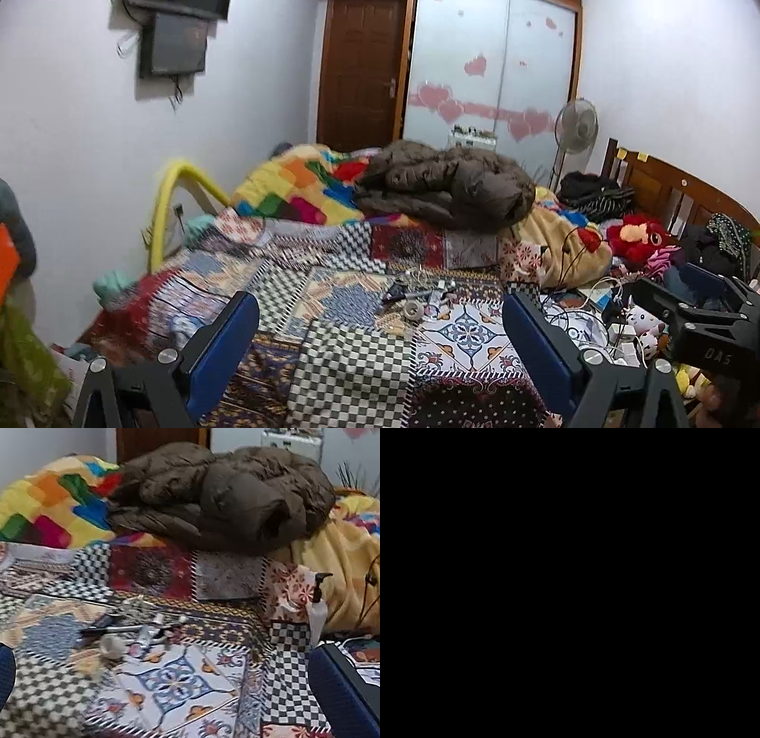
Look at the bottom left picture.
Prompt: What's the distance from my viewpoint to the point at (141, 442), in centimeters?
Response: Measured from the camera, the point at (141, 442) is 295.5 cm away.

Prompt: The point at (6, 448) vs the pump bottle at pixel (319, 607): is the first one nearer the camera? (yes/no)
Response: no

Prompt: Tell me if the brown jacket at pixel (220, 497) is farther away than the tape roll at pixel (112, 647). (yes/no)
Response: yes

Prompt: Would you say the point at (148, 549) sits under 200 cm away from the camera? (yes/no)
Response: yes

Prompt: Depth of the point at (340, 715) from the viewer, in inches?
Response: The range from the camera to the point at (340, 715) is 4.0 in.

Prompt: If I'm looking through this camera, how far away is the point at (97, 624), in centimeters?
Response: The camera is separated from the point at (97, 624) by 59.3 cm.

